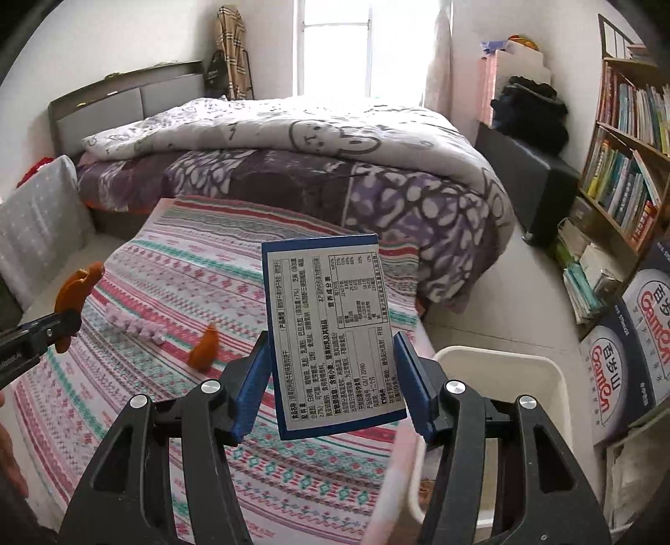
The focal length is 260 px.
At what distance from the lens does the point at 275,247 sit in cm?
12.0

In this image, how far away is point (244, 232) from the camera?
0.449m

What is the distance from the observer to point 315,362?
0.108 metres

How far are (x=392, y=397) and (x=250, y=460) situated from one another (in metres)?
0.181

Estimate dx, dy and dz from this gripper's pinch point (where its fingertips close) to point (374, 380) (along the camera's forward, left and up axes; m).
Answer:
(-0.019, -0.017, -0.012)

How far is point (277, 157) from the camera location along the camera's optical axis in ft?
1.696

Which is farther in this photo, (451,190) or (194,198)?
(194,198)

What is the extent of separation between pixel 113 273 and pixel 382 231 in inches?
20.95

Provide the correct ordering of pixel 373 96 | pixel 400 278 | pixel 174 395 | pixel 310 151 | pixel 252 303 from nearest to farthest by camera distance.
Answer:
pixel 174 395
pixel 252 303
pixel 400 278
pixel 310 151
pixel 373 96

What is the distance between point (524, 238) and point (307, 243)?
124.2 centimetres

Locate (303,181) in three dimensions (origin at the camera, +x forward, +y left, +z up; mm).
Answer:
(476, 61, 179)

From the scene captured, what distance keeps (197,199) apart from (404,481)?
2.150ft

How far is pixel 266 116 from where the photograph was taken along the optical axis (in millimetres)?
580

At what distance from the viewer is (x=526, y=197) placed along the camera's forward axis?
3.054ft

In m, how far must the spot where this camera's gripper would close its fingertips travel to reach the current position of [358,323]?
0.021

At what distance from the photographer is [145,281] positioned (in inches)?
13.87

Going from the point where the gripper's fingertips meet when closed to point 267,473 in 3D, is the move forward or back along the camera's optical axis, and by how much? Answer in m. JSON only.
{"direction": "forward", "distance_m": 0.053}

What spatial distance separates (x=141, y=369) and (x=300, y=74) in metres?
2.737

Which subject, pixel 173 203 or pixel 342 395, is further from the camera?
pixel 173 203

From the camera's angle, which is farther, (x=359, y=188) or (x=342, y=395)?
(x=359, y=188)

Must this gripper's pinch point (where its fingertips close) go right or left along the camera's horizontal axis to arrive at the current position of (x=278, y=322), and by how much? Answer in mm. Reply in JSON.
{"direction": "left", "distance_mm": 26}

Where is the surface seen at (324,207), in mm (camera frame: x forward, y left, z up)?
(478, 21, 125)

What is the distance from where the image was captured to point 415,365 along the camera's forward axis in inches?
3.67

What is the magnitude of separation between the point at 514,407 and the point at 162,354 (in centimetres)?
35.3

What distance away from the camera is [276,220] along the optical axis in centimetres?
47.9

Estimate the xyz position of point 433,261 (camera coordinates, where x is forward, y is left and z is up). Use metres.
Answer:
(0.424, -0.169, 0.022)

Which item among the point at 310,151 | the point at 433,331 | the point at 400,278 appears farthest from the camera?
the point at 433,331
